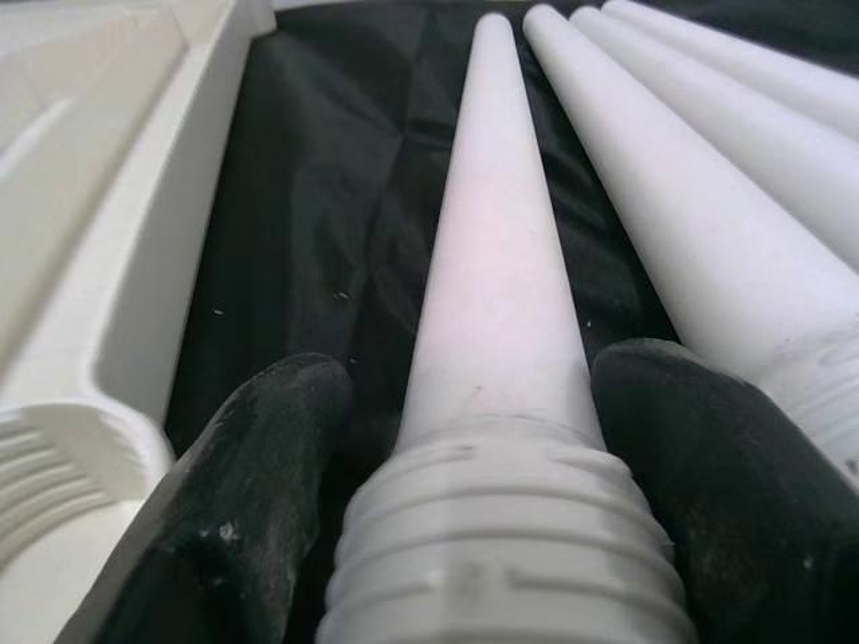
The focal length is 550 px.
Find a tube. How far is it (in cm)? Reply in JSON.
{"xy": [759, 298], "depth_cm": 10.7}
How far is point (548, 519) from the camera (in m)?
0.061
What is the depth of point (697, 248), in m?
0.129
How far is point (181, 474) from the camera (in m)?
0.061
